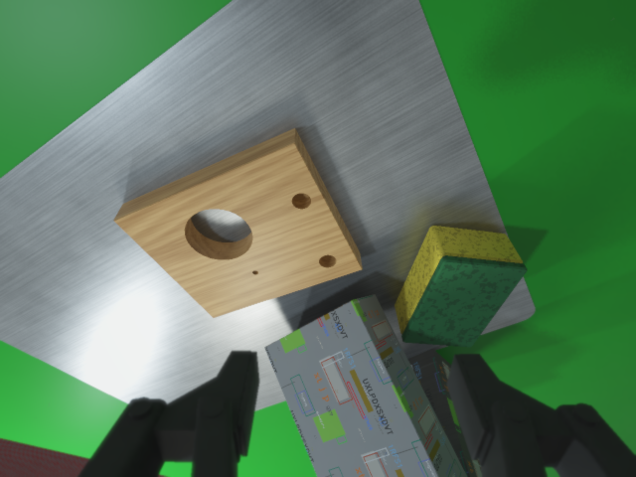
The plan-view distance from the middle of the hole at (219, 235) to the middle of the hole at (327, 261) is 7.4 centimeters.
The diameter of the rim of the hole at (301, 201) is 1.2 centimeters.
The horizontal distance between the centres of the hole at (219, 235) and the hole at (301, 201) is 5.9 centimeters.
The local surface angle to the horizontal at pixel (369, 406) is 51°.
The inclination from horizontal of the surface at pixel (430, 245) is 90°.
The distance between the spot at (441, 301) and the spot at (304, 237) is 10.5 centimeters.
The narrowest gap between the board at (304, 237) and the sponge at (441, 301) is 4.2 centimeters.
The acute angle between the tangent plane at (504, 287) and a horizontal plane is 0°.
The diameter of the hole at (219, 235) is 4.3 centimeters.
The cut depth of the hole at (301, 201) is 1.0 centimeters.
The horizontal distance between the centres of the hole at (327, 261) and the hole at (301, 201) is 5.3 centimeters.
